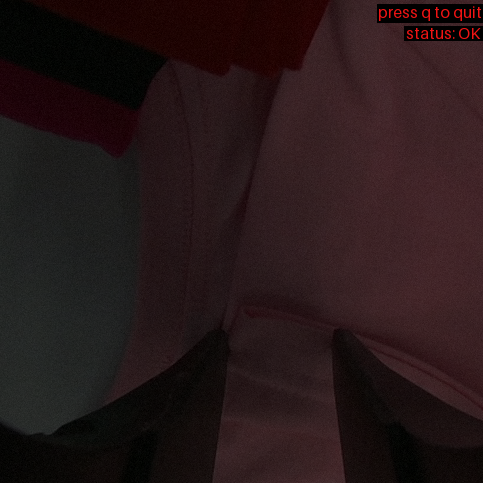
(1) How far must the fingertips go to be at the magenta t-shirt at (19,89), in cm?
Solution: About 9.6 centimetres straight-line.
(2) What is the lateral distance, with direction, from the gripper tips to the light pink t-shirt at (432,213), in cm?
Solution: Roughly 5.3 centimetres right.
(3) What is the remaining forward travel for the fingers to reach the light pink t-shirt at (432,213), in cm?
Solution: Looks like 3.6 centimetres.
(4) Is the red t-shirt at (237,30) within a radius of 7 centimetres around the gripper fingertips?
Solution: nope
